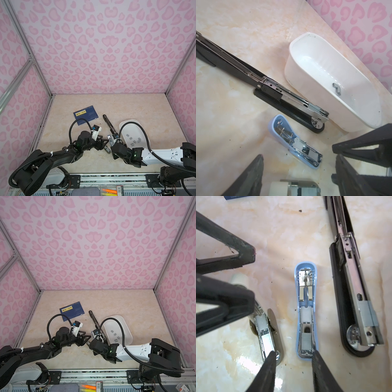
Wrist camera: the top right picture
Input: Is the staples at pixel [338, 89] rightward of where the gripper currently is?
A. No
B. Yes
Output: B
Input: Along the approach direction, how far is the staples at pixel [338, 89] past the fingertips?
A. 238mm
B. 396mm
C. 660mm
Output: A
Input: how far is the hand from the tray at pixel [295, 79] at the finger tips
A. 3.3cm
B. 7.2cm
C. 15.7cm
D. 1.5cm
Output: C
